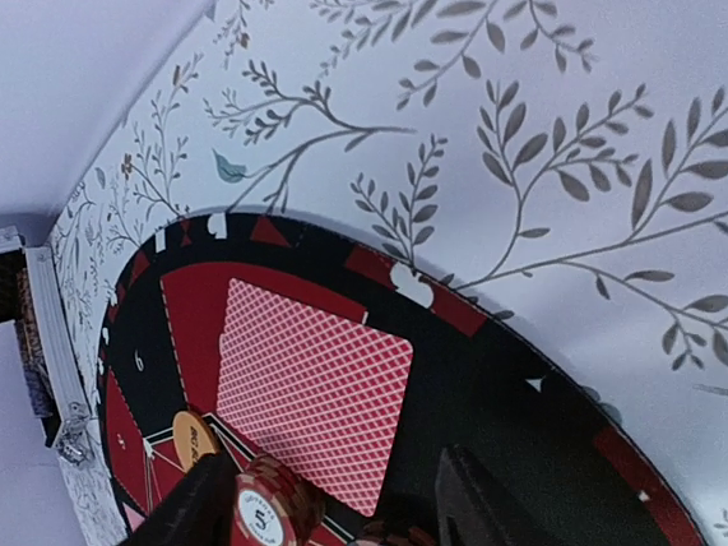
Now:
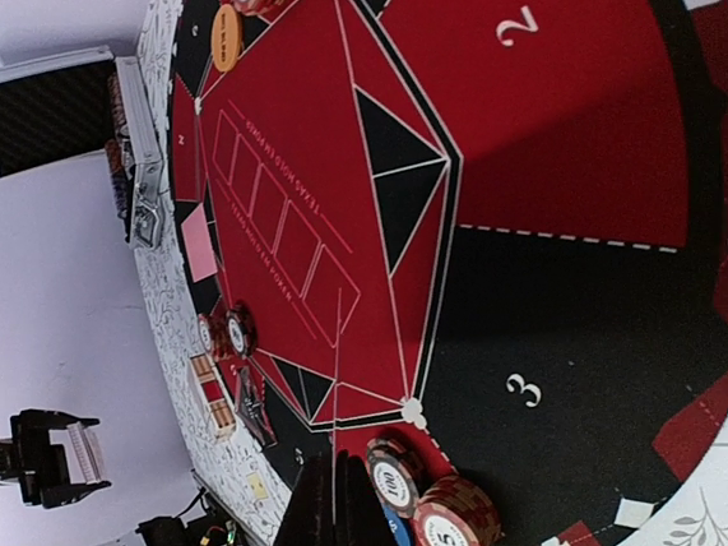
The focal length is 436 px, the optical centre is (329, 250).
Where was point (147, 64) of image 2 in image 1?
[64, 279]
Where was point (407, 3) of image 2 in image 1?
out of view
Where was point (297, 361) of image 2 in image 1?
out of view
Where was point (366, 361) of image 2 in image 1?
out of view
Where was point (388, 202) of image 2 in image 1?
out of view
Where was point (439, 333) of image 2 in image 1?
out of view
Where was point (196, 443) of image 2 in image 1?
out of view
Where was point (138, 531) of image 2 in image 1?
out of view
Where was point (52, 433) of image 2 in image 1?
out of view
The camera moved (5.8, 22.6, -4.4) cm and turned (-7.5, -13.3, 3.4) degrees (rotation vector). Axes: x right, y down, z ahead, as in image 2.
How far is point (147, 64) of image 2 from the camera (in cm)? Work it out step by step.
Same point in image 1: (64, 279)
Lens distortion: too large to triangulate
Depth ≈ 49.2 cm
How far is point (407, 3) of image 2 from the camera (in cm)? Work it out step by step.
Same point in image 1: out of view, so can't triangulate
Depth ≈ 14.2 cm
